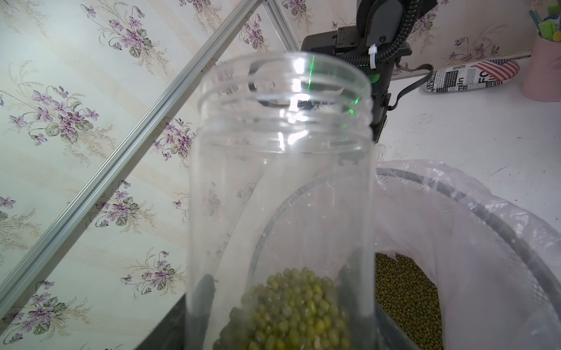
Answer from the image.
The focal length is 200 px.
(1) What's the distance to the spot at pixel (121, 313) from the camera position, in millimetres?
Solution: That's 498 mm.
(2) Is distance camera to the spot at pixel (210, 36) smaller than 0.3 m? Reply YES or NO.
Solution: NO
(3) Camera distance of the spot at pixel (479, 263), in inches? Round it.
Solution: About 6 in.
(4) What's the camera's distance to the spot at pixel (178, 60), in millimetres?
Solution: Close to 543 mm.
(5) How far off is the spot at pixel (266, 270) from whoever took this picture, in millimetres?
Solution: It's about 62 mm away.
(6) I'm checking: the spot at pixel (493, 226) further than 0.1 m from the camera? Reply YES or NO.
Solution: YES
